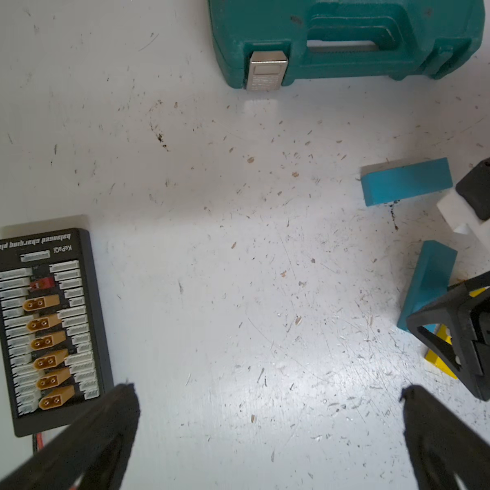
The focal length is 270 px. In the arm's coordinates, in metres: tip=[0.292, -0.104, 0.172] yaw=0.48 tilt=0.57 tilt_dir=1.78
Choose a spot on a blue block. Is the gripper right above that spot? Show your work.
Blue block: at (410, 181)
Spot straight below the gripper: (240, 316)
Gap right in the picture ≈ 0.168 m
Gap up in the picture ≈ 0.122 m
Picture right, in the arm's axes = (cos(yaw), sin(yaw)) = (cos(0.48), sin(0.48)) = (0.887, 0.462)
Picture up, in the arm's axes = (-sin(yaw), cos(yaw)) = (-0.462, 0.887)
Move = gap right * picture right + gap up * picture up = 0.168 * (0.887, 0.462) + 0.122 * (-0.462, 0.887) = (0.093, 0.186) m
Target = tip + move = (0.292, -0.104) + (0.093, 0.186) = (0.385, 0.082) m
Distance to move = sqrt(0.093^2 + 0.186^2) = 0.208 m
Lined up (within 0.02 m)? 0.208 >= 0.02, so no
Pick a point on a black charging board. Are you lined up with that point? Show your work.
Black charging board: at (40, 268)
Spot straight below the gripper: (240, 316)
Gap right in the picture ≈ -0.160 m
Gap up in the picture ≈ 0.043 m
Picture right, in the arm's axes = (cos(yaw), sin(yaw)) = (cos(0.48), sin(0.48)) = (0.887, 0.462)
Picture up, in the arm's axes = (-sin(yaw), cos(yaw)) = (-0.462, 0.887)
Move = gap right * picture right + gap up * picture up = -0.160 * (0.887, 0.462) + 0.043 * (-0.462, 0.887) = (-0.162, -0.036) m
Target = tip + move = (0.292, -0.104) + (-0.162, -0.036) = (0.130, -0.140) m
Distance to move = sqrt((-0.162)^2 + (-0.036)^2) = 0.166 m
Lined up (within 0.02 m)? 0.166 >= 0.02, so no
